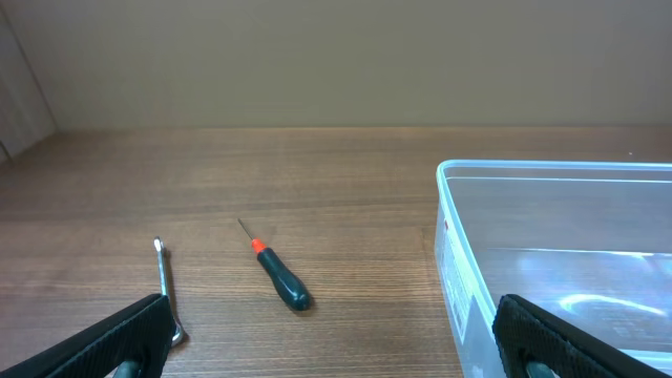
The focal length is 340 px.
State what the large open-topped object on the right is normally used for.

It is normally used for holding or storing things.

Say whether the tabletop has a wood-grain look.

Yes, the tabletop has a wood-grain look.

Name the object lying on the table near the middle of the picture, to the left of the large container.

It is a screwdriver with a dark handle and a red collar.

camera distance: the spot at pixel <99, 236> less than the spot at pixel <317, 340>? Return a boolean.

false

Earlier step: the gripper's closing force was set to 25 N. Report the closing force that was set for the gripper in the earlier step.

The gripper's closing force was set to 25 N.

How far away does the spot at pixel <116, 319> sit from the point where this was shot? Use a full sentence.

From where the picture was taken, the spot at pixel <116, 319> is about 7.5 centimetres away.

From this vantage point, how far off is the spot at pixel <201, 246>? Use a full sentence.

The distance between the lens and the spot at pixel <201, 246> is 36.4 centimetres.

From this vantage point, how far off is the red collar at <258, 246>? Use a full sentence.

The distance between the camera and the red collar at <258, 246> comes out to 34.6 centimetres.

